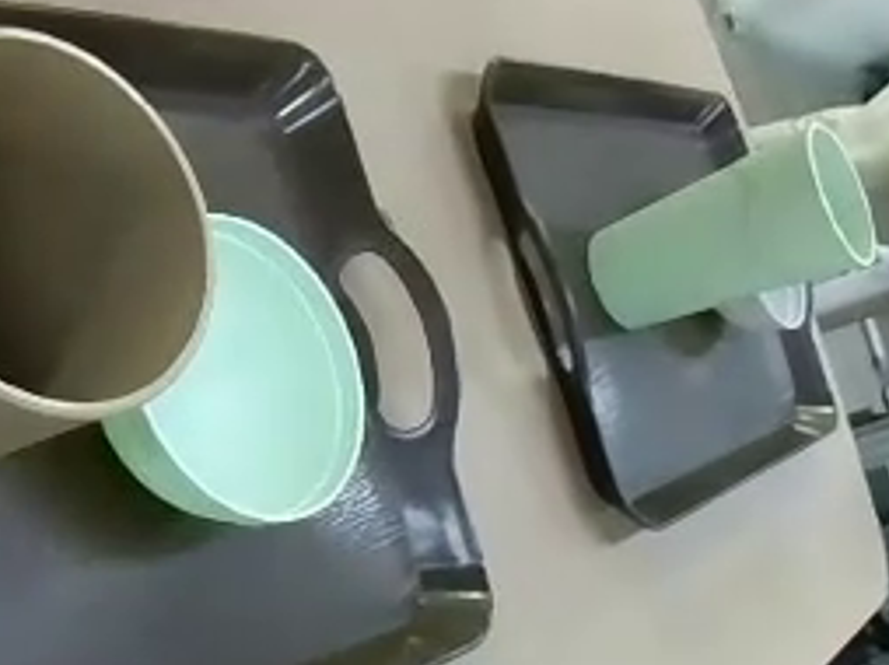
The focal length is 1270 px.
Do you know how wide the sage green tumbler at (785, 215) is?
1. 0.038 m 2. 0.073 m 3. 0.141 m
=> 2
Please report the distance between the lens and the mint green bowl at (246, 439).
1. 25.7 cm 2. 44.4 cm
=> 2
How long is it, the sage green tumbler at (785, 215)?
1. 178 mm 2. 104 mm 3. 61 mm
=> 1
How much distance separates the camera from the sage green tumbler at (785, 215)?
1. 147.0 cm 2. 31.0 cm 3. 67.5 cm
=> 3
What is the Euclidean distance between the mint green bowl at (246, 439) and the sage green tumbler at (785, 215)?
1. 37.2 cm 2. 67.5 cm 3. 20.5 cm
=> 1
